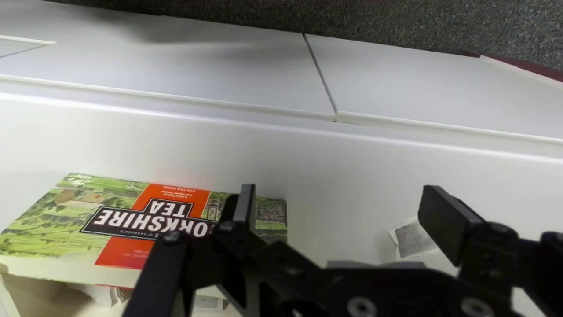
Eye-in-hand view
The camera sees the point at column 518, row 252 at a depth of 11.0 centimeters.
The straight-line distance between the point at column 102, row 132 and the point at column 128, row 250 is 13.7 centimeters.
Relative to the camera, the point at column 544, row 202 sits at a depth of 38.6 centimeters.
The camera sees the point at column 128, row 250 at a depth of 27.5 centimeters.
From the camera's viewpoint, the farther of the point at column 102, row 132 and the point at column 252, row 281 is the point at column 102, row 132.
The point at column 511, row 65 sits 99.0 centimeters from the camera.
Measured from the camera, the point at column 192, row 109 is 35.6 centimeters away.
